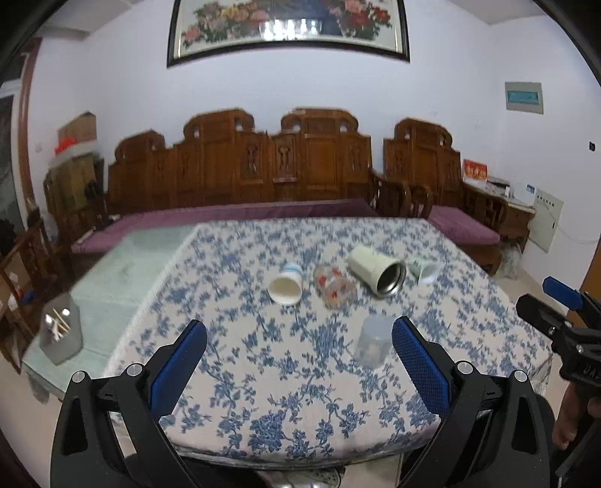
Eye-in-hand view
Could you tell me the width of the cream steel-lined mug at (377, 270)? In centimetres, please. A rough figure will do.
Around 8 centimetres across.
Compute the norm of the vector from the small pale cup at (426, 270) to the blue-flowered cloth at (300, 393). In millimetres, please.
Roughly 426 millimetres in a straight line.
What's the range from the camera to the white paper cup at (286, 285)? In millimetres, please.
Its depth is about 474 millimetres.
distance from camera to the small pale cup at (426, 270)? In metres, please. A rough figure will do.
0.53 metres.
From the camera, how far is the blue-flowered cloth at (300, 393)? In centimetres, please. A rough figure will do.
The camera is 31 centimetres from the blue-flowered cloth at (300, 393).
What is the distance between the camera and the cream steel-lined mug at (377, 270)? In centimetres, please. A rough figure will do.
Depth: 47 centimetres.
